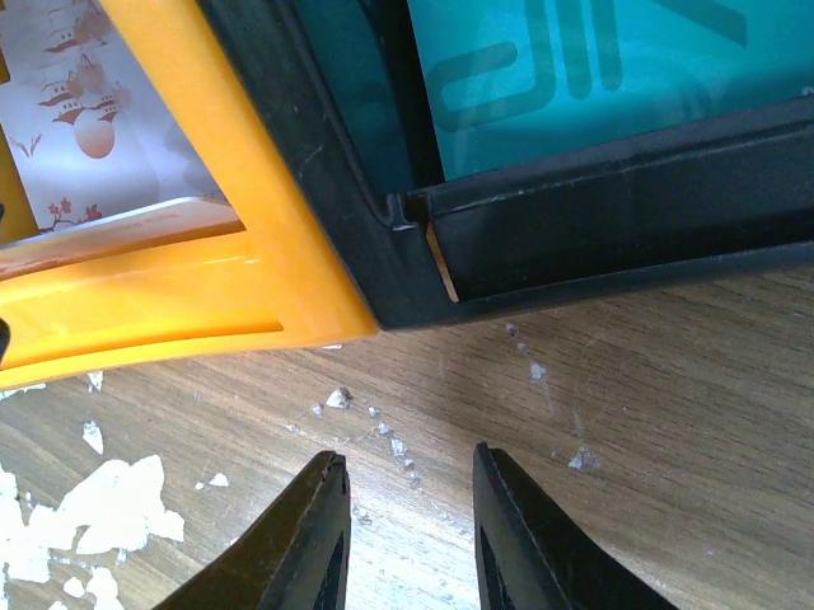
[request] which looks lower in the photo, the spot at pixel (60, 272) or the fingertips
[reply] the fingertips
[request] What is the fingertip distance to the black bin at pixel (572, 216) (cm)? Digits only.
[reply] 5.7
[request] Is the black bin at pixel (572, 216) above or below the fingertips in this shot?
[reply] above
